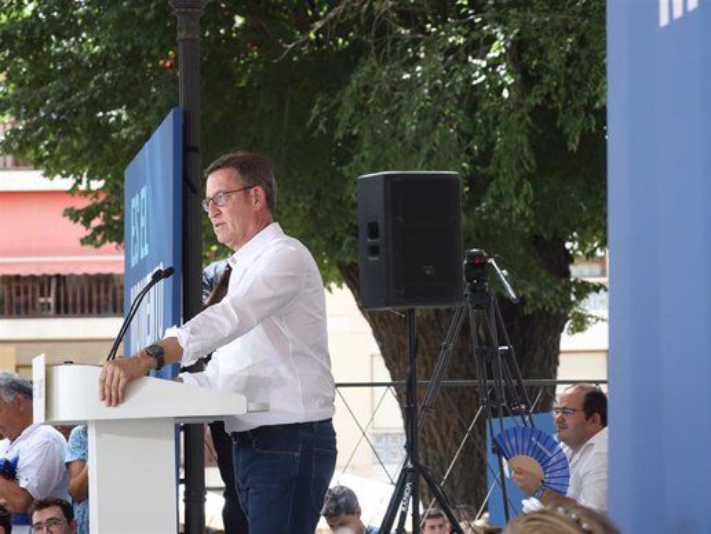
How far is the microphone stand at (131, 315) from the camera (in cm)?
738.5
